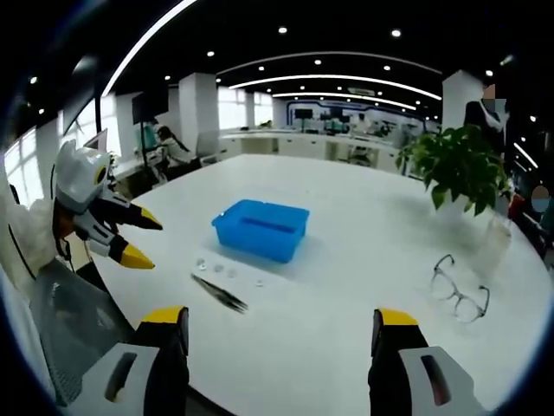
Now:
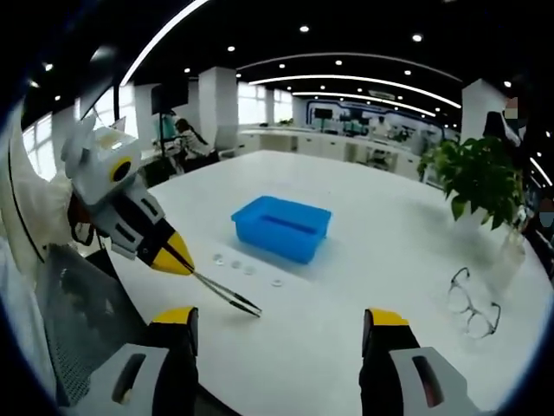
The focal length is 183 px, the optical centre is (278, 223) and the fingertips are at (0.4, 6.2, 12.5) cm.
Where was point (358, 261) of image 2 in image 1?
[339, 257]
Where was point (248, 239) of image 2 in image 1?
[229, 243]
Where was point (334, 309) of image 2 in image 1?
[318, 306]
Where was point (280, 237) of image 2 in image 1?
[259, 239]
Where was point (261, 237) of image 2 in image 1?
[242, 240]
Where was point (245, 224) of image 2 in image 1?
[225, 229]
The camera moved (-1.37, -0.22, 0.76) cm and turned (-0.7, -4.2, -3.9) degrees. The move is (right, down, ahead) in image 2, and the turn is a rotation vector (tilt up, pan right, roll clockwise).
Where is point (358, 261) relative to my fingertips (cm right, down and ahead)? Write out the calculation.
In image 1: (339, 257)
Lens distortion: small
Without the rotation = (339, 257) rotated by (0.7, 4.2, 3.9) degrees = (352, 260)
Parallax in x = 352 - 358 = -6 px, too small to triangulate
Depth: about 31.1 cm
Right of the camera: about 14.8 cm
Down from the camera: about 7.0 cm
Offset = (right, down, depth) - fingertips = (14.8, 7.0, 31.1) - (0.4, 6.2, 12.5) = (14.4, 0.8, 18.6) cm
Is that point where the fingertips would close? no
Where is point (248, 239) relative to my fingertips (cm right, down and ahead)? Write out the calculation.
In image 1: (229, 243)
Lens distortion: small
Without the rotation = (229, 243) rotated by (0.7, 4.2, 3.9) degrees = (242, 238)
Parallax in x = 242 - 248 = -6 px, too small to triangulate
Depth: about 34.9 cm
Right of the camera = (x - centre x) * depth / focal length = (248 - 278) * 34.9 / 183 = -5.7 cm
Down from the camera = (y - centre y) * depth / focal length = (239 - 223) * 34.9 / 183 = 3.1 cm
Offset = (right, down, depth) - fingertips = (-5.7, 3.1, 34.9) - (0.4, 6.2, 12.5) = (-6.1, -3.1, 22.4) cm
Is that point where the fingertips would close? no
